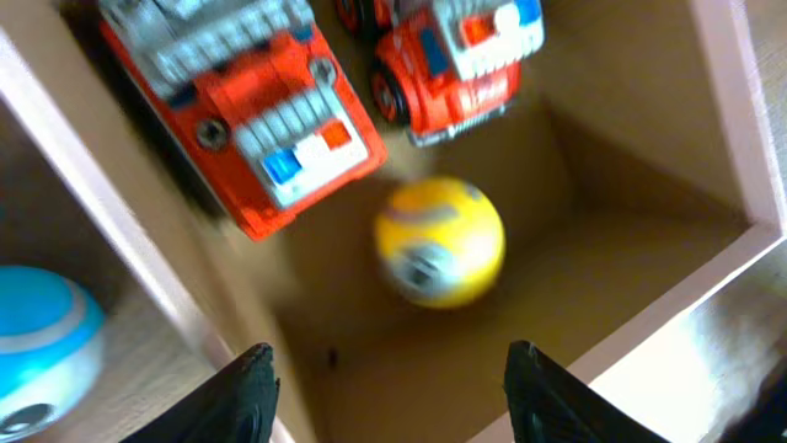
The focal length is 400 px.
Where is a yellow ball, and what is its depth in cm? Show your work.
Pixel: (438, 225)
Edges: (413, 185), (471, 301)
Span in pixels = √((471 − 413)² + (301 − 185)²) = 130 px
Actual span ≈ 5.7 cm
Distance from the camera = focal length × actual span ÷ span in pixels = 400 × 5.7 ÷ 130 = 17.5 cm
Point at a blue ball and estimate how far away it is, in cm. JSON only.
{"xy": [51, 313], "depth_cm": 13.7}
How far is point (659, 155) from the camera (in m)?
0.171
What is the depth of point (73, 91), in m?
0.094
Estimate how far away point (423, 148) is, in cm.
20.5
